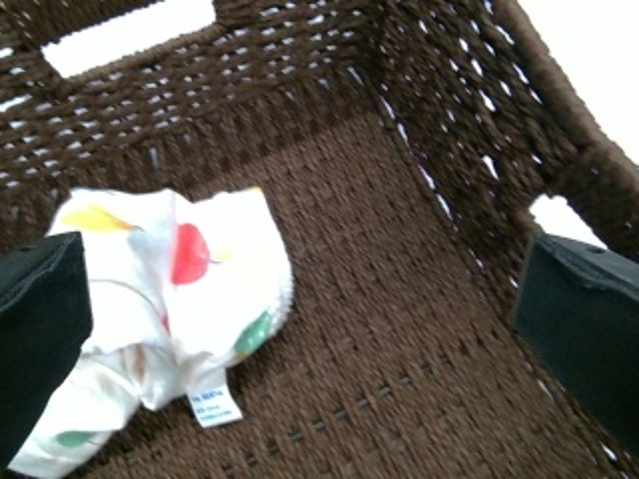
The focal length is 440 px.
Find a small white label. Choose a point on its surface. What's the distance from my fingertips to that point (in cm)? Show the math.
Where the fingertips would meet: pixel (308, 247), depth ~ 11.2 cm
Small white label: pixel (214, 408), depth ~ 20.1 cm
Ahead = object depth - fingertip depth = 20.1 - 11.2 = 8.9 cm
Right of the fingertips ~ -3.5 cm
Down from the fingertips ~ 7.6 cm
Straight-line distance = sqrt(ahead**2 + right**2 + down**2) = sqrt(8.9**2 + (-3.5)**2 + 7.6**2) = 12.2 cm
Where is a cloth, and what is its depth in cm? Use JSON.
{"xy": [190, 274], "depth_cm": 20.0}
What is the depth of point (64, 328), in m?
0.080
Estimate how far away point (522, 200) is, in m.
0.169
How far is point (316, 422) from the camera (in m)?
0.210
